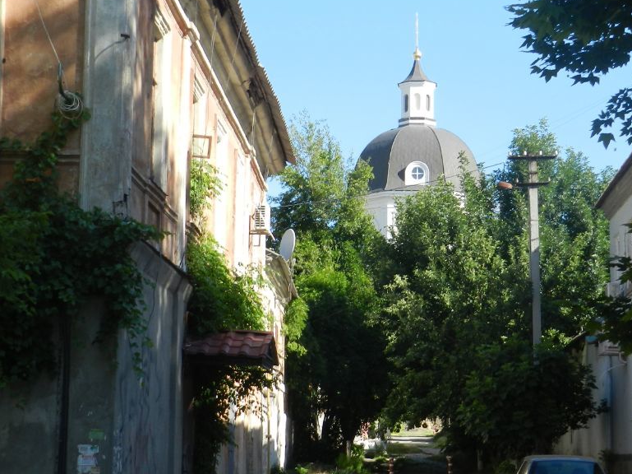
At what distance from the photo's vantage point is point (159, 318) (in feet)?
51.9

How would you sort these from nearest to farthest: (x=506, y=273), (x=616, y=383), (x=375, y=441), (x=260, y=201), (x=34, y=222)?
1. (x=34, y=222)
2. (x=260, y=201)
3. (x=616, y=383)
4. (x=506, y=273)
5. (x=375, y=441)

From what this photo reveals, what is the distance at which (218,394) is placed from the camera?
18557 mm

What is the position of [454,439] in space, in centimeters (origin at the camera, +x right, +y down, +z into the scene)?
(488, 708, 4368)

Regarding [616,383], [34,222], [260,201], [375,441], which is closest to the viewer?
[34,222]

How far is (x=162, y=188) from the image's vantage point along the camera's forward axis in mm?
16083

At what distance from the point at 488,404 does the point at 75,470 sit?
1995 cm

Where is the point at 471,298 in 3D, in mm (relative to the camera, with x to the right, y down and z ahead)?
(5382, 2123, 42988)

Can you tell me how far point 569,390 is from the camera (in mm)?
32009

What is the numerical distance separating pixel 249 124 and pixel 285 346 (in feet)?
39.0

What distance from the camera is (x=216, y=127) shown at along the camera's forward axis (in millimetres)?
20752

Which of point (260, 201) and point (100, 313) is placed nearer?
point (100, 313)

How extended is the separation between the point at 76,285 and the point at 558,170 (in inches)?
1623

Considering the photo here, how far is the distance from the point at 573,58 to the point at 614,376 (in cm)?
2615

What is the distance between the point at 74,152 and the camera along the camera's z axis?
1365 centimetres

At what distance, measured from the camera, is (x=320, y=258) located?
57723 millimetres

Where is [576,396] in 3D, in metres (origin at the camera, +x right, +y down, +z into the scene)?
(6.78, 4.14, 32.19)

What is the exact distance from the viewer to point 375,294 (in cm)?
4906

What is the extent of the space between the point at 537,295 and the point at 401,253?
14.8 m

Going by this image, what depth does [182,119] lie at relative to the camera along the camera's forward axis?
17.1 m

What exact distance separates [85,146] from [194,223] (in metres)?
5.23

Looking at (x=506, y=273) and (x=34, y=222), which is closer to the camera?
(x=34, y=222)
